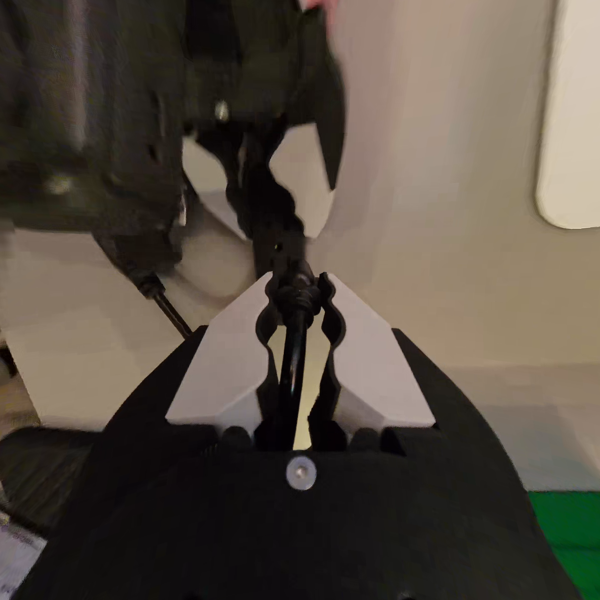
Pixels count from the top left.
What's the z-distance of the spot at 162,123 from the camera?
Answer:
roughly 0.060 m
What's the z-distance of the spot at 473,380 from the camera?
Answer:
roughly 0.224 m
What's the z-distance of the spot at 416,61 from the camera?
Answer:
roughly 0.170 m
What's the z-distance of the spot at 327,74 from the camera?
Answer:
roughly 0.094 m
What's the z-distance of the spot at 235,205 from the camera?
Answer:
roughly 0.167 m
